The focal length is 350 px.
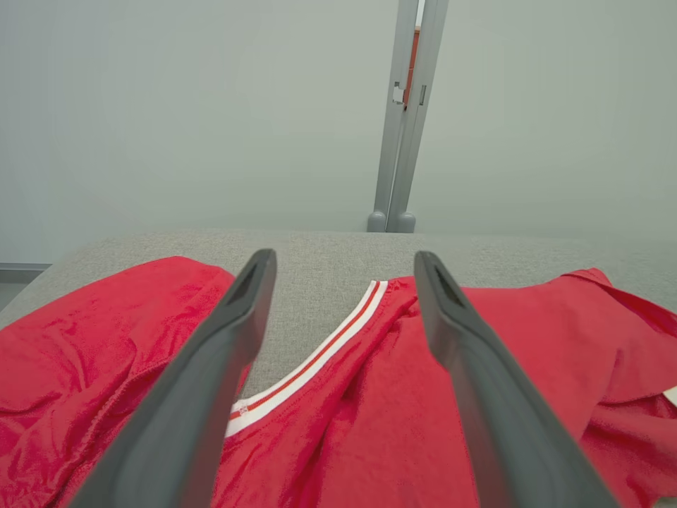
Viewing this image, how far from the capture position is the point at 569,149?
683 mm

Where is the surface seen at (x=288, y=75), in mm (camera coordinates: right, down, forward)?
(-87, -314, 588)

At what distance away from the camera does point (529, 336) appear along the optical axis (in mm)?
252

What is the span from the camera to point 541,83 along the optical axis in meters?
0.61

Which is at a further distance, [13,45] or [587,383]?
[13,45]

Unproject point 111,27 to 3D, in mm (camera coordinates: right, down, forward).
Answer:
(-373, -373, 532)

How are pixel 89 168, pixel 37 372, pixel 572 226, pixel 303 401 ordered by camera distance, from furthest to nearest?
pixel 572 226, pixel 89 168, pixel 37 372, pixel 303 401

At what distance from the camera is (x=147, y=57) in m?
0.56

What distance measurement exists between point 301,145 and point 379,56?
0.685 ft

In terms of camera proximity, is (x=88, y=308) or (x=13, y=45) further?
(x=13, y=45)

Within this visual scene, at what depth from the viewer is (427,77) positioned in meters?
0.60

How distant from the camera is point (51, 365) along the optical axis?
240 millimetres

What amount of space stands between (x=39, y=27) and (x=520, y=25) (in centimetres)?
80.1

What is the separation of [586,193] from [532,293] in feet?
1.95

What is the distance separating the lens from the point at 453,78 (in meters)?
0.60

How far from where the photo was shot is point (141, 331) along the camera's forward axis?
0.825 ft

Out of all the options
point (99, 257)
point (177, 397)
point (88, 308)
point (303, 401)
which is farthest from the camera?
point (99, 257)

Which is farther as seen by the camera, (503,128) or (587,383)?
(503,128)

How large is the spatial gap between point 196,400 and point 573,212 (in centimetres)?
90.7

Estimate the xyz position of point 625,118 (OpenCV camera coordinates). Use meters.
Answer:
(0.561, -0.264, 0.650)

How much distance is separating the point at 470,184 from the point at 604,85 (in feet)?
0.95

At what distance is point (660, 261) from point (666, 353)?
251mm

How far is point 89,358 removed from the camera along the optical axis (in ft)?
0.82
